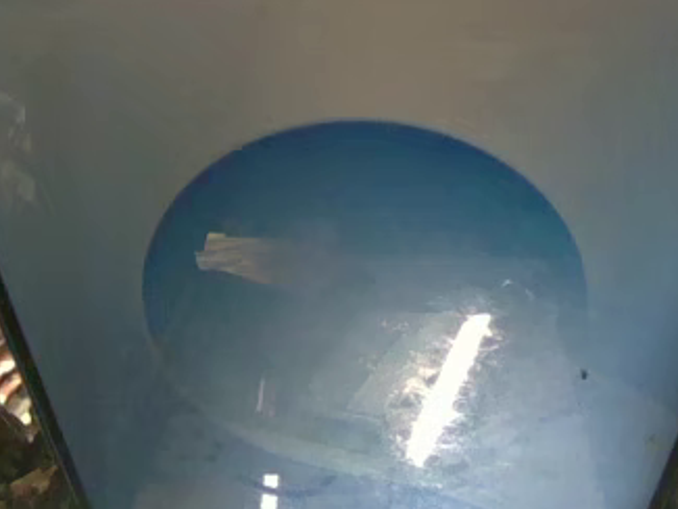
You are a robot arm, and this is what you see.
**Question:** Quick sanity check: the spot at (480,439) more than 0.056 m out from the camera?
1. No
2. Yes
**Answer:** 2

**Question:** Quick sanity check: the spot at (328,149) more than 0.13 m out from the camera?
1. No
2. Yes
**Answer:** 1

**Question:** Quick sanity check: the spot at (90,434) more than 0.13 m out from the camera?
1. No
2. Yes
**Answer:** 1

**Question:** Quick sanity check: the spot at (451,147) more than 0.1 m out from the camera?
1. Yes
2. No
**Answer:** 2

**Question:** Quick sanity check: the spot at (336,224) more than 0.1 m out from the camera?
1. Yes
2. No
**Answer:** 2

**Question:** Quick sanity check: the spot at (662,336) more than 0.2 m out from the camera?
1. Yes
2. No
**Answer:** 2

